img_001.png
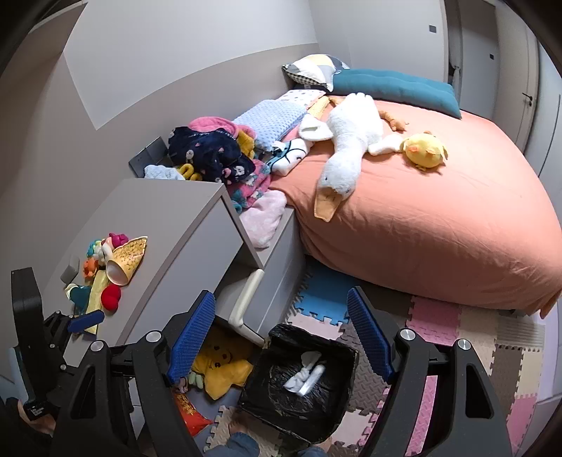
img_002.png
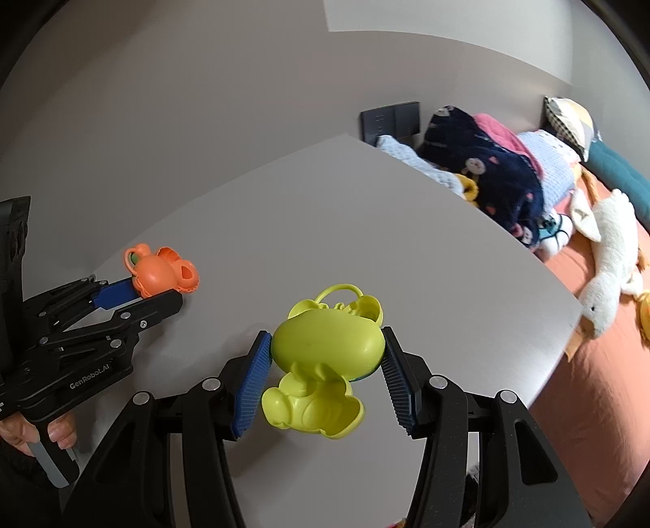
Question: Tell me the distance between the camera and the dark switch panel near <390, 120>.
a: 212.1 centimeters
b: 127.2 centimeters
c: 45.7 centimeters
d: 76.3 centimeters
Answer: c: 45.7 centimeters

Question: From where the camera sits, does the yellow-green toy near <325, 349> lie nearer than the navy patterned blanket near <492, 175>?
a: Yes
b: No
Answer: a: Yes

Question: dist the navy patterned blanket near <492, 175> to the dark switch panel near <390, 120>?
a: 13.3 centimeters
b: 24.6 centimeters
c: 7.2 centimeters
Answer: b: 24.6 centimeters

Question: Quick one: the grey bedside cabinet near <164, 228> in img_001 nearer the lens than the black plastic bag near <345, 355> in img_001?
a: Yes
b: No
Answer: a: Yes

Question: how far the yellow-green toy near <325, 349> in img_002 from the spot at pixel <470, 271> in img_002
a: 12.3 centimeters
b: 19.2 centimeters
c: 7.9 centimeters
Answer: b: 19.2 centimeters

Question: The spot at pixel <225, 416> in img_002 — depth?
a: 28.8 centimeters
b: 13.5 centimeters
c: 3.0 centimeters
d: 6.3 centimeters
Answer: d: 6.3 centimeters

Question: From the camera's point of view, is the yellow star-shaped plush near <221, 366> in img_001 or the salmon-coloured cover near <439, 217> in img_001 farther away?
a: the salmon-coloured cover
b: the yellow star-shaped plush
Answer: b: the yellow star-shaped plush

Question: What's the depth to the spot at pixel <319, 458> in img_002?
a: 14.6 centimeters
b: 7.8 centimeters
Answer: a: 14.6 centimeters

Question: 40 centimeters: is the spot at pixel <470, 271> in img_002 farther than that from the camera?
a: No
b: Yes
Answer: a: No

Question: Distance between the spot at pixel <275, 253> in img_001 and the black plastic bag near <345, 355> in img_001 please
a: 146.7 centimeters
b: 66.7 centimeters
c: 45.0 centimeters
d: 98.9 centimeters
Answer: c: 45.0 centimeters

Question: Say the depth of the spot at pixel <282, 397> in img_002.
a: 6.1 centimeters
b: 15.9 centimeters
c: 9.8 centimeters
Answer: c: 9.8 centimeters

